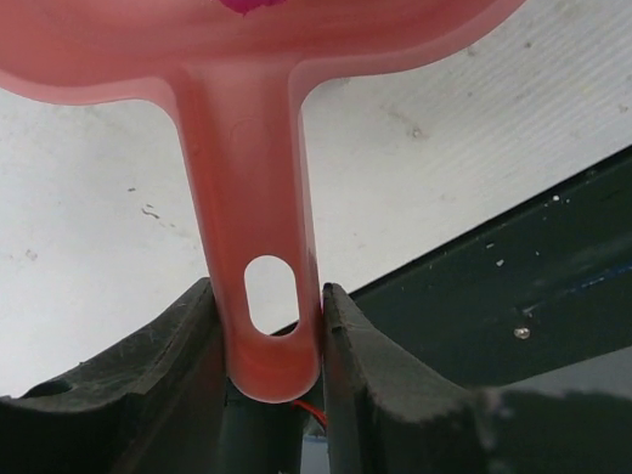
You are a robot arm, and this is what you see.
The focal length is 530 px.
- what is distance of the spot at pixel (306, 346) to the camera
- about 13.6 cm
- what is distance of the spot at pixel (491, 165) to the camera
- about 20.7 cm
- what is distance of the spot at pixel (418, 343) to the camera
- about 31.0 cm
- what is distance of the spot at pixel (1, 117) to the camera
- about 20.1 cm
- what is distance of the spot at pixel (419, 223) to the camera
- about 23.6 cm
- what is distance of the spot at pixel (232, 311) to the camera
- about 13.0 cm
